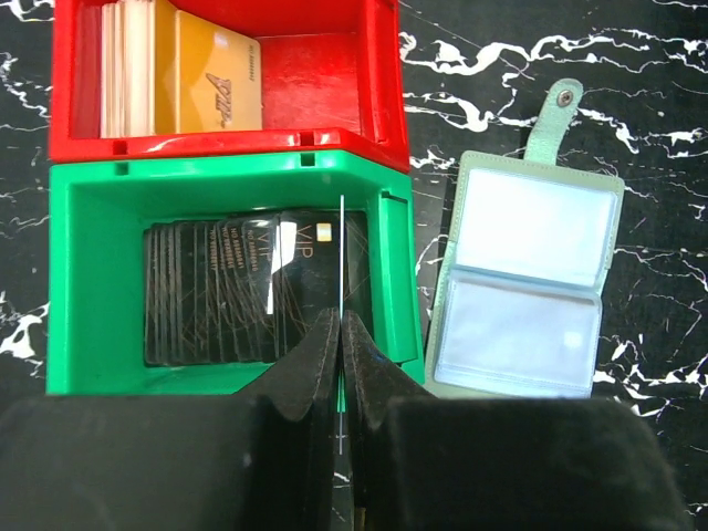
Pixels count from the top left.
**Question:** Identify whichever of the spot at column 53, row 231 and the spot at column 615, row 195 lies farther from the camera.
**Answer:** spot at column 615, row 195

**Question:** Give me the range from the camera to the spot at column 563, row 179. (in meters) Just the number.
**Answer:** 0.27

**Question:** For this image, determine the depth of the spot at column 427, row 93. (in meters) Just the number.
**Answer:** 0.29

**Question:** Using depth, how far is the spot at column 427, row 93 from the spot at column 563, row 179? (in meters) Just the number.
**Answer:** 0.10

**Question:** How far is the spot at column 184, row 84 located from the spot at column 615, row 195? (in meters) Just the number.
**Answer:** 0.27

